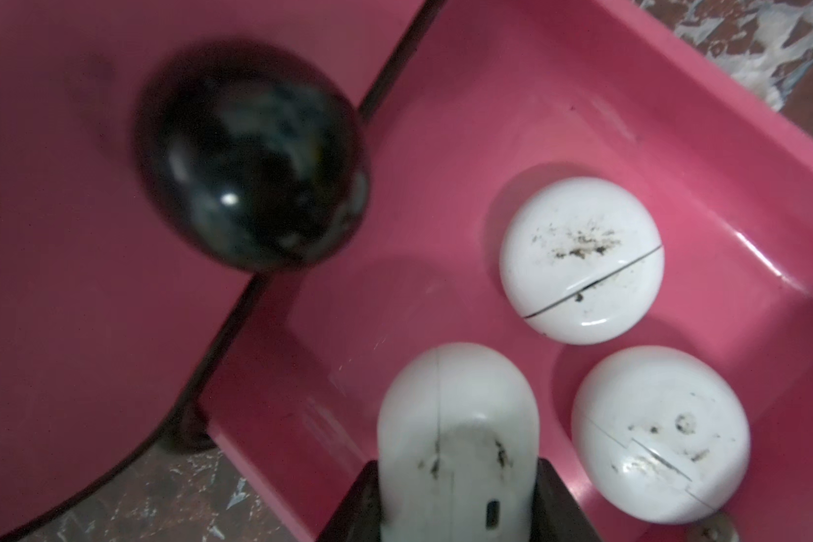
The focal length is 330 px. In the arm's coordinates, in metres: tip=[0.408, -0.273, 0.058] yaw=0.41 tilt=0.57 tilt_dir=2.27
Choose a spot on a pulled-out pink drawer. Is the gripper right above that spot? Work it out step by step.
Pulled-out pink drawer: at (444, 145)
Spot straight below the gripper: (455, 472)
Gap right in the image ≈ -0.008 m
Gap up in the image ≈ 0.103 m
Image right, in the arm's axes = (cos(yaw), sin(yaw)) = (cos(0.41), sin(0.41)) = (0.917, 0.399)
Image up, in the arm's axes = (-sin(yaw), cos(yaw)) = (-0.399, 0.917)
Move = gap right * image right + gap up * image up = -0.008 * (0.917, 0.399) + 0.103 * (-0.399, 0.917) = (-0.048, 0.091) m
Goal = tip + move = (0.408, -0.273) + (-0.048, 0.091) = (0.360, -0.182) m
Length of the move = sqrt((-0.048)^2 + 0.091^2) = 0.103 m
Lined up (within 0.02 m)? 0.103 >= 0.02, so no
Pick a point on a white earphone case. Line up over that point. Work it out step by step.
White earphone case: at (458, 427)
Spot straight below the gripper: (455, 472)
Gap right in the image ≈ 0.006 m
Gap up in the image ≈ 0.020 m
Image right, in the arm's axes = (cos(yaw), sin(yaw)) = (cos(0.41), sin(0.41)) = (0.917, 0.399)
Image up, in the arm's axes = (-sin(yaw), cos(yaw)) = (-0.399, 0.917)
Move = gap right * image right + gap up * image up = 0.006 * (0.917, 0.399) + 0.020 * (-0.399, 0.917) = (-0.002, 0.021) m
Goal = tip + move = (0.408, -0.273) + (-0.002, 0.021) = (0.406, -0.252) m
Length of the move = sqrt((-0.002)^2 + 0.021^2) = 0.021 m
Lined up before the move (within 0.02 m)? 0.021 >= 0.02, so no
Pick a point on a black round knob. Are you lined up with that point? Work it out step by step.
Black round knob: at (251, 161)
Spot straight below the gripper: (455, 472)
Gap right in the image ≈ -0.013 m
Gap up in the image ≈ 0.060 m
Image right, in the arm's axes = (cos(yaw), sin(yaw)) = (cos(0.41), sin(0.41)) = (0.917, 0.399)
Image up, in the arm's axes = (-sin(yaw), cos(yaw)) = (-0.399, 0.917)
Move = gap right * image right + gap up * image up = -0.013 * (0.917, 0.399) + 0.060 * (-0.399, 0.917) = (-0.036, 0.050) m
Goal = tip + move = (0.408, -0.273) + (-0.036, 0.050) = (0.372, -0.223) m
Length of the move = sqrt((-0.036)^2 + 0.050^2) = 0.062 m
Lined up (within 0.02 m)? 0.062 >= 0.02, so no
